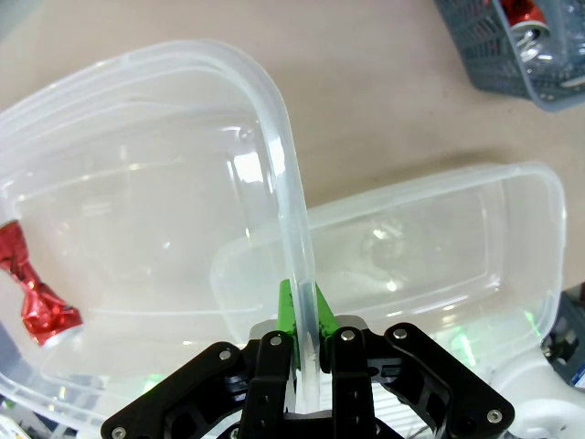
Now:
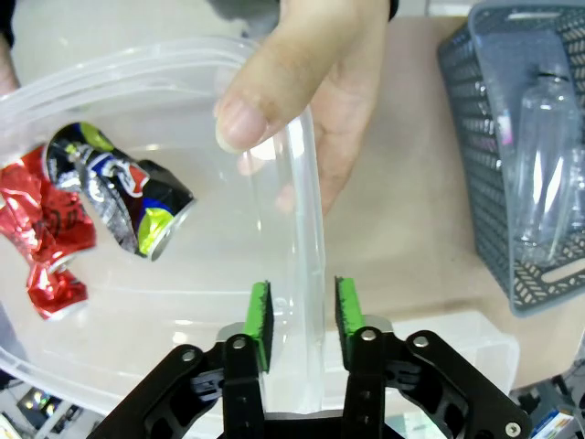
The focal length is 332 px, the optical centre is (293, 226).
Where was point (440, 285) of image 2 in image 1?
[437, 131]
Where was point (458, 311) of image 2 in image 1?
[470, 168]
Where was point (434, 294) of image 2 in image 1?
[433, 143]
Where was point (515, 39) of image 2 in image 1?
out of view
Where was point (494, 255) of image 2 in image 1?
[489, 53]
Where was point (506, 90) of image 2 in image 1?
out of view
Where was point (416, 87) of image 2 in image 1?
out of view
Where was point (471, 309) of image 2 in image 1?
[486, 166]
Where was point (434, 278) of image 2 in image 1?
[427, 121]
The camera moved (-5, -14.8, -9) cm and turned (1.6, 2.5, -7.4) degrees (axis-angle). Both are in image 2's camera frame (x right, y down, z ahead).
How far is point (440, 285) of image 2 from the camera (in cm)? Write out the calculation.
Match in image 1: (437, 131)
Lens distortion: too large to triangulate
Depth by eye ≈ 40.8 cm
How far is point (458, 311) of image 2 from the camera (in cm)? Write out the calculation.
Match in image 1: (470, 168)
Lens distortion: too large to triangulate
Depth by eye ≈ 41.8 cm
